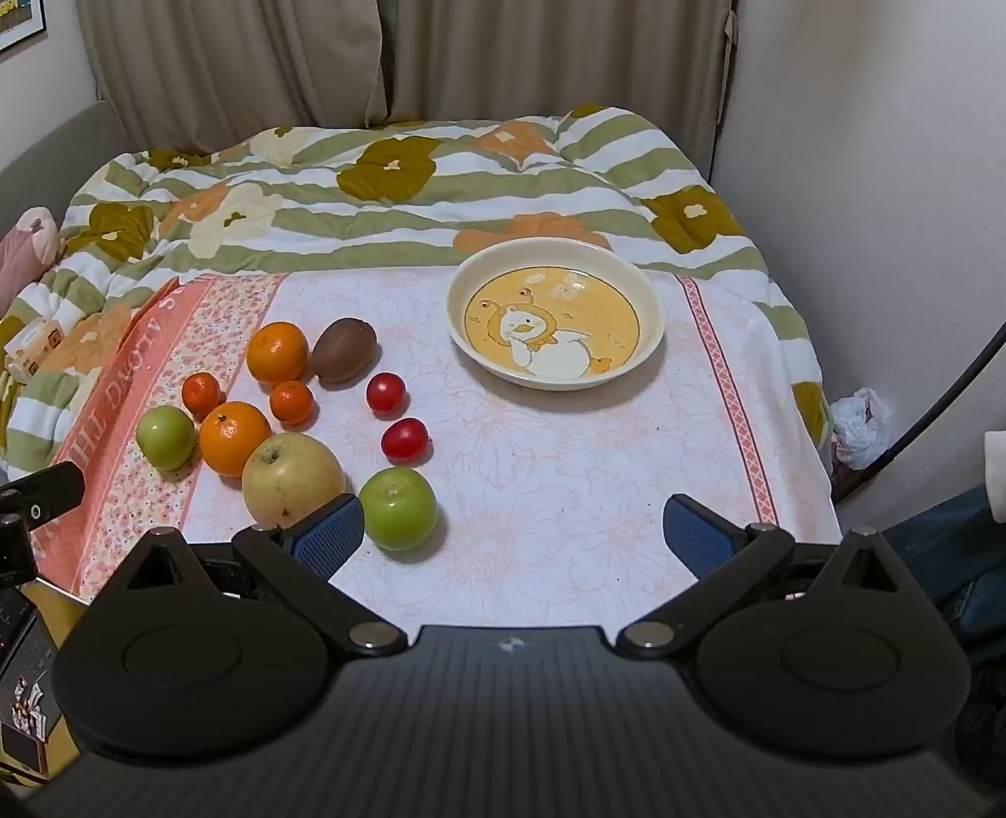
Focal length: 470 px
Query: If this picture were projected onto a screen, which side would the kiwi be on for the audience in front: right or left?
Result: left
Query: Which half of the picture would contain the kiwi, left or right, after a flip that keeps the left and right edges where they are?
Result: left
